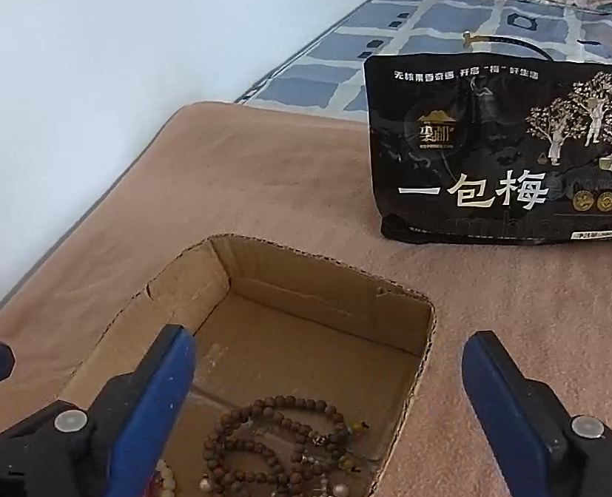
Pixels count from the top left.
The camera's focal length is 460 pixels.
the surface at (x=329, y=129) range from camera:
47.5 centimeters.
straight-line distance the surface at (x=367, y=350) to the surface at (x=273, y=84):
46.2 centimeters.
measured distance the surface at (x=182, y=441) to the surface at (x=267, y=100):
46.2 centimeters.
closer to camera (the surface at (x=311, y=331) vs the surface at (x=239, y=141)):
The surface at (x=311, y=331).
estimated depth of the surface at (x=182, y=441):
26.3 centimeters.
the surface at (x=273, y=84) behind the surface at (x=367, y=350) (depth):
33.8 centimeters.
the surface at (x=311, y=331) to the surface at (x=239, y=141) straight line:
26.5 centimeters.
